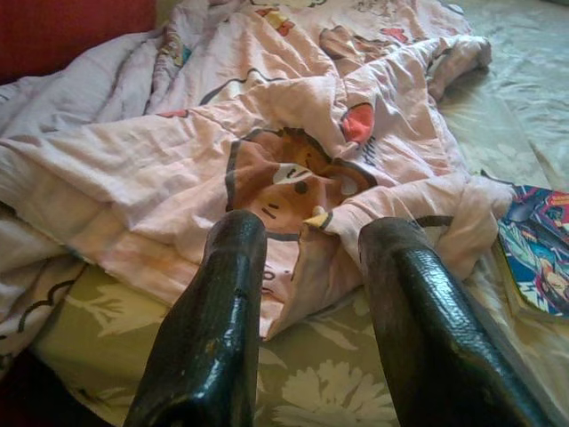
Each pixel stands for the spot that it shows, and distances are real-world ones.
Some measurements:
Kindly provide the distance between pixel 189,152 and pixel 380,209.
226 millimeters

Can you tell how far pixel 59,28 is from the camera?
473 millimeters

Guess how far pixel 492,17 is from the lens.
1043 millimeters

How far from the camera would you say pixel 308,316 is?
344 millimeters

